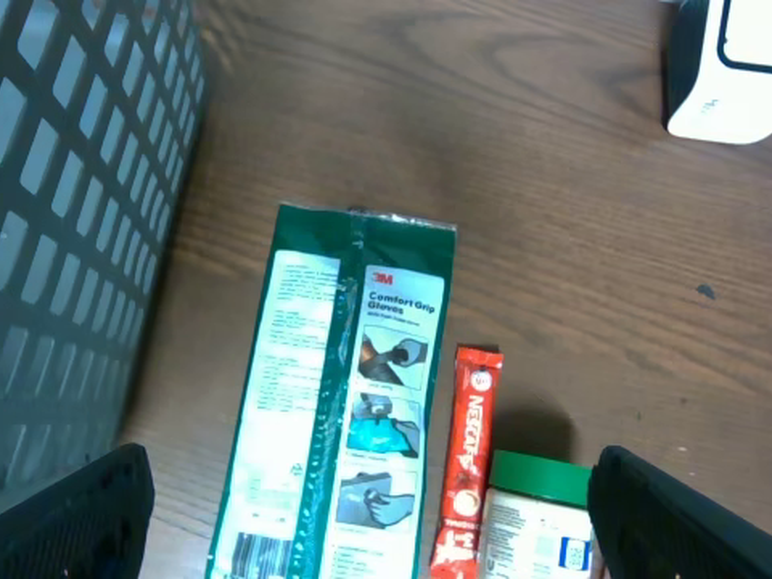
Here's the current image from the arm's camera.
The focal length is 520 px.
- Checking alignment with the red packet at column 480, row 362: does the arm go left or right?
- Right.
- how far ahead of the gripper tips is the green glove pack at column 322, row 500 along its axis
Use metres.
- 0.176 m.
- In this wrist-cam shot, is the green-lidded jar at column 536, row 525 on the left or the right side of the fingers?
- Right.
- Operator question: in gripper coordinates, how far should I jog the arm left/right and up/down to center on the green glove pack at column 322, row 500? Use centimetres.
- Left by 2.9 cm / down by 20.4 cm.
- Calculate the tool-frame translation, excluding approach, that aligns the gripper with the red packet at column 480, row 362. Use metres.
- Right by 0.082 m / down by 0.142 m.
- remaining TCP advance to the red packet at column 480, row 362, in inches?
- 9.7 in.
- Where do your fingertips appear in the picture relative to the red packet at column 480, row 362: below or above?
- Below.
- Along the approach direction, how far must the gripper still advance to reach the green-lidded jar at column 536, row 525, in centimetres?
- 13.9 cm.
